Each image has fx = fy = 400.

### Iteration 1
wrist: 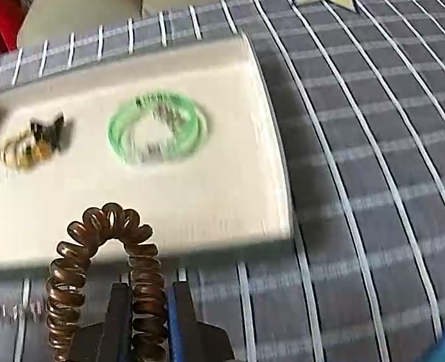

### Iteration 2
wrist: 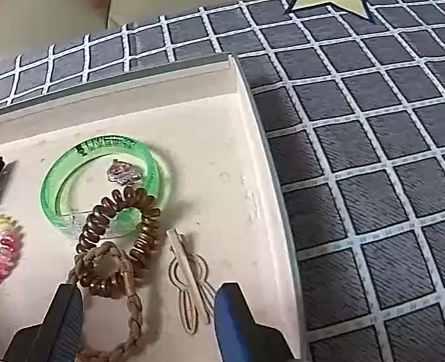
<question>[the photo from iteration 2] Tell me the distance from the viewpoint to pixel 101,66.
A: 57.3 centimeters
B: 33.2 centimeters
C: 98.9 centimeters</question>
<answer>B: 33.2 centimeters</answer>
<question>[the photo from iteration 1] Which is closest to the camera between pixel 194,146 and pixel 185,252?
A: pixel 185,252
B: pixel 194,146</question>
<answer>A: pixel 185,252</answer>
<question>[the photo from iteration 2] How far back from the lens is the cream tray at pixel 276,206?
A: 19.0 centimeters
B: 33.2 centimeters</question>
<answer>A: 19.0 centimeters</answer>
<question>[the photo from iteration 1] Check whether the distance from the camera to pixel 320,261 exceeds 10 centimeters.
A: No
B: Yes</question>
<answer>B: Yes</answer>
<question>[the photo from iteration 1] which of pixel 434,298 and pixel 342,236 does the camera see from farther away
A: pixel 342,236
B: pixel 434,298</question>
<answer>A: pixel 342,236</answer>
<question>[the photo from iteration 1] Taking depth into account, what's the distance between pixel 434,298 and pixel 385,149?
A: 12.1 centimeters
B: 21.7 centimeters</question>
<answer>A: 12.1 centimeters</answer>
